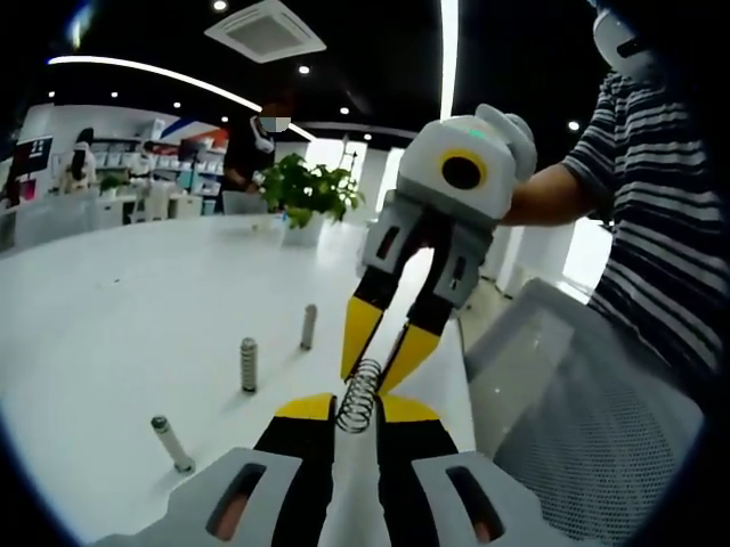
I want to know how far the spot at pixel (x=367, y=324) is from the camera. Round it. Reply in plain English. Estimated at 13 cm.
What's the depth to the spot at pixel (x=503, y=158)? Round it. Reply in plain English. Maybe 10 cm.
What is the depth value of the spot at pixel (x=501, y=277)? Round it. Reply in plain English. Maybe 427 cm.
Based on this photo, what's the distance between the spot at pixel (x=429, y=347) and the spot at pixel (x=323, y=133)? Round it. Reply in plain English. About 553 cm.
Find the depth of the spot at pixel (x=282, y=147). Round it. Reply in plain English. 469 cm or so.
